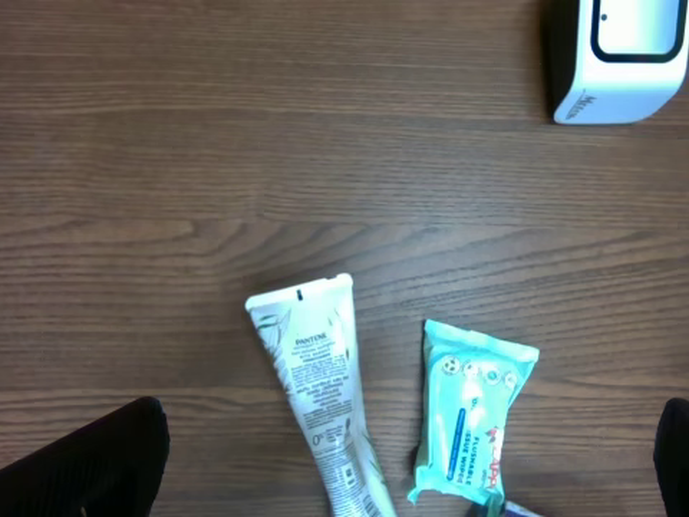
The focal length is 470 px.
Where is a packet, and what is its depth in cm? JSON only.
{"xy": [480, 365], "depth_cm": 31.1}
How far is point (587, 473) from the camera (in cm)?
36.7
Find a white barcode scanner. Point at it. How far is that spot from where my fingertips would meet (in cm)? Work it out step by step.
Where the fingertips would meet: at (399, 425), depth ≈ 9.5 cm
White barcode scanner: at (617, 50), depth ≈ 33.6 cm
Forward = object depth - fingertip depth = 33.6 - 9.5 = 24.1 cm
Right of the fingertips ≈ 15.6 cm
Down from the fingertips ≈ -18.6 cm
Straight-line distance = √(forward² + right² + down²) = √(24.1² + 15.6² + (-18.6)²) = 34.2 cm
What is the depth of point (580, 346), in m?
0.377
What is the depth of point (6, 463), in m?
0.319
